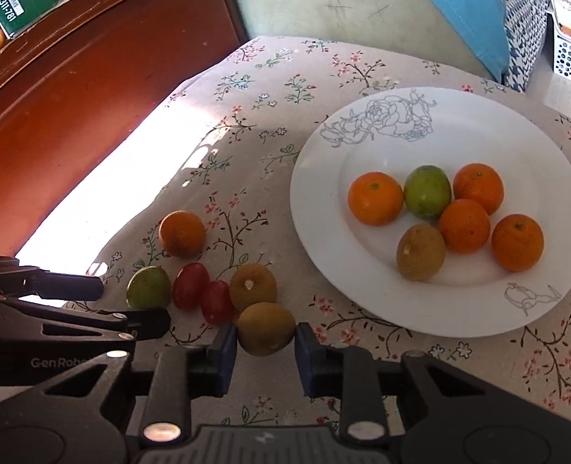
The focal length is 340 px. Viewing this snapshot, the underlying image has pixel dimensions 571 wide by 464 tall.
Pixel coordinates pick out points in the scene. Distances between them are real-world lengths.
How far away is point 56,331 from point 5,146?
255 millimetres

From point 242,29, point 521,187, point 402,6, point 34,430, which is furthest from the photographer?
point 242,29

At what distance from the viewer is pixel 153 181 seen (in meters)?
0.293

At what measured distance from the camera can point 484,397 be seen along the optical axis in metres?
0.061

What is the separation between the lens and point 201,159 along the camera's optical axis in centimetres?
29.4

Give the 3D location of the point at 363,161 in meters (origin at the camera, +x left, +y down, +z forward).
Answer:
(-0.056, -0.050, 0.240)

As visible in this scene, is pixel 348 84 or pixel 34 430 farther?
pixel 348 84

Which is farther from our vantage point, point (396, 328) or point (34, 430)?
point (396, 328)

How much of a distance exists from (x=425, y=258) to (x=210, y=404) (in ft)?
0.451

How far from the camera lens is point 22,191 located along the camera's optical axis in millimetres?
281

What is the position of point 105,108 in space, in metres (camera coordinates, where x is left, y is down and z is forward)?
(0.191, -0.136, 0.322)

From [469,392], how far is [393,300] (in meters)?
0.103

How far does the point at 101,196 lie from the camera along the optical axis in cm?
30.2

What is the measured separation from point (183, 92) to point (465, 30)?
306mm

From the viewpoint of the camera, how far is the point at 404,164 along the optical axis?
0.760 ft

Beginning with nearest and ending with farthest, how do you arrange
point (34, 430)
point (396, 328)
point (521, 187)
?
point (34, 430), point (396, 328), point (521, 187)

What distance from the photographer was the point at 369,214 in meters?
0.196

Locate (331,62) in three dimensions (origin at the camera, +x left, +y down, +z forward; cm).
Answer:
(-5.0, -17.7, 33.1)

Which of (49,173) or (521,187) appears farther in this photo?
(49,173)

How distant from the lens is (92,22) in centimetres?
25.9

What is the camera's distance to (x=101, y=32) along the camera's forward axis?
0.275m

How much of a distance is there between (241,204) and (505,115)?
22.1cm

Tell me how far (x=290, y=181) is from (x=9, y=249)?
31.0cm
